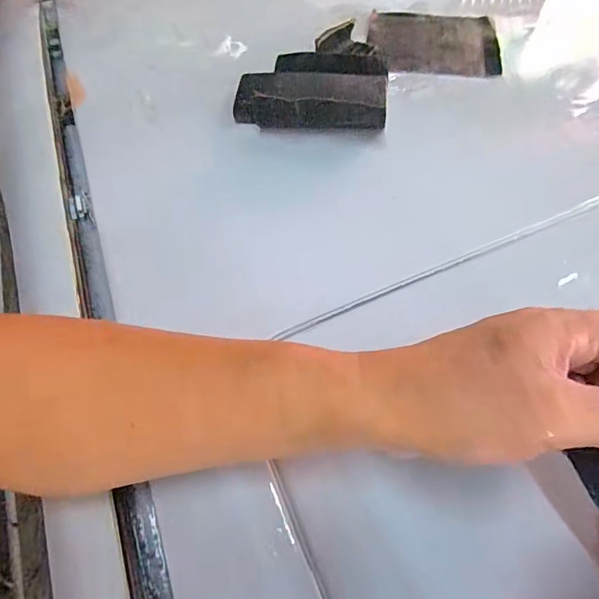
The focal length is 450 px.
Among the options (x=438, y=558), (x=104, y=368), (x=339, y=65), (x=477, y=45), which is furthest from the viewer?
(x=477, y=45)

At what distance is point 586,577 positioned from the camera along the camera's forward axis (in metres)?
0.232

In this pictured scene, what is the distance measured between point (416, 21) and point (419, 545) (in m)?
0.512

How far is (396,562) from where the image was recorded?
252mm

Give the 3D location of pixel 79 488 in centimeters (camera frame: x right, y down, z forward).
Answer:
(-11.8, 10.1, 24.5)

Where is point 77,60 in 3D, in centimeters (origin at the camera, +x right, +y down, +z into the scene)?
(-26.3, -28.3, 52.6)

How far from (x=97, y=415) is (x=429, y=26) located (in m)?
0.505

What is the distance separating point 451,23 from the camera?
48.9cm

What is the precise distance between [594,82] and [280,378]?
1.980ft

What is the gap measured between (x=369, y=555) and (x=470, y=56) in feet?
1.520

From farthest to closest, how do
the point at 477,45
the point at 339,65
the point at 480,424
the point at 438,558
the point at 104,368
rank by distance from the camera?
the point at 477,45
the point at 339,65
the point at 438,558
the point at 104,368
the point at 480,424

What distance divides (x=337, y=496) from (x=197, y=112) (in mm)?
355

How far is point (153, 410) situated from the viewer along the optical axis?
21.6cm

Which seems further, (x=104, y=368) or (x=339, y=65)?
(x=339, y=65)

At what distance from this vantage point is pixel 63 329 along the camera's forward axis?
9.73 inches

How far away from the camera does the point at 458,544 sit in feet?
0.830

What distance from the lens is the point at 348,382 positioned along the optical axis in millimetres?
202

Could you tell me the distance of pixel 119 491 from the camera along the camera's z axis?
0.277 m

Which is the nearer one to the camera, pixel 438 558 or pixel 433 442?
pixel 433 442

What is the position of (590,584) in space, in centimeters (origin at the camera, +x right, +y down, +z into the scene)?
(14.6, 14.3, 23.0)

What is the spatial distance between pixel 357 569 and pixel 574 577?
11.0 centimetres

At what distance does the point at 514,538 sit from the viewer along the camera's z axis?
248 mm

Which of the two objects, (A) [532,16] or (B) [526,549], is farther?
(A) [532,16]
